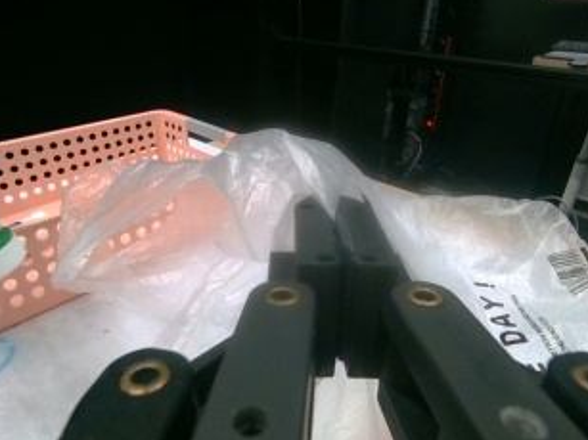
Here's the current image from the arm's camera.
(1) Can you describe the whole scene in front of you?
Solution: My dark gripper fingers are closed around a crumpled, see-through plastic bag on a white surface. A pink-orange basket with round holes is on the left, and printed packaging with black lettering and a barcode is on the right. The background is dark, with some cables and a small red light.
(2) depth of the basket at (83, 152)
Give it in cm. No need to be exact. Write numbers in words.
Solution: fifty centimetres
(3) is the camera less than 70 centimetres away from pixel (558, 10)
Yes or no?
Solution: no
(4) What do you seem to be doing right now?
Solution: Gripping a clear plastic bag
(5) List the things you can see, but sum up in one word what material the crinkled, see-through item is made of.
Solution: Plastic
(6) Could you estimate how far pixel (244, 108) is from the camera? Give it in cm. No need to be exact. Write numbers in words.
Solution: one hundred fifty-seven centimetres
